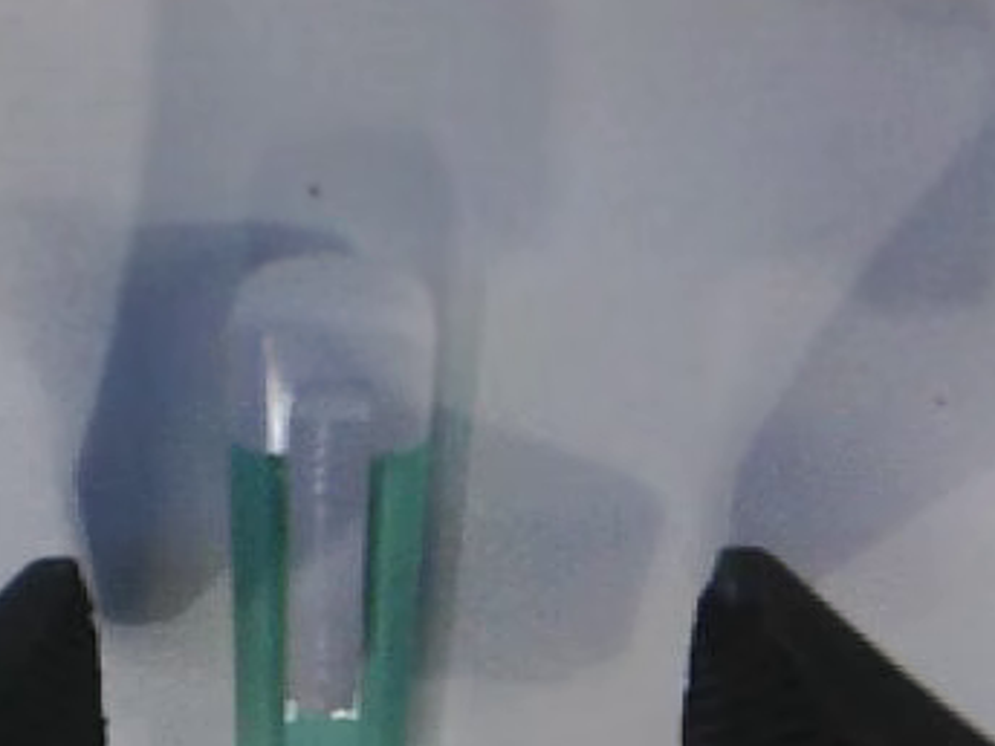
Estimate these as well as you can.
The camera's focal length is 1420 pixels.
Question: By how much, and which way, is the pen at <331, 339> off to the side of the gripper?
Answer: 0.4 centimetres left

